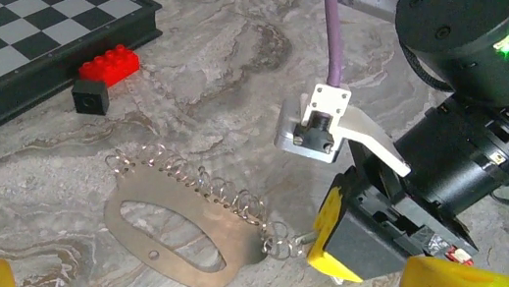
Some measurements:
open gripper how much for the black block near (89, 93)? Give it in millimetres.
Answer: 35
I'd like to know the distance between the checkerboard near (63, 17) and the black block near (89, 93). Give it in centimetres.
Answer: 13.5
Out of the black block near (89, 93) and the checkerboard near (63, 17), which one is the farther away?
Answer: checkerboard
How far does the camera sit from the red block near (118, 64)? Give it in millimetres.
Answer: 438
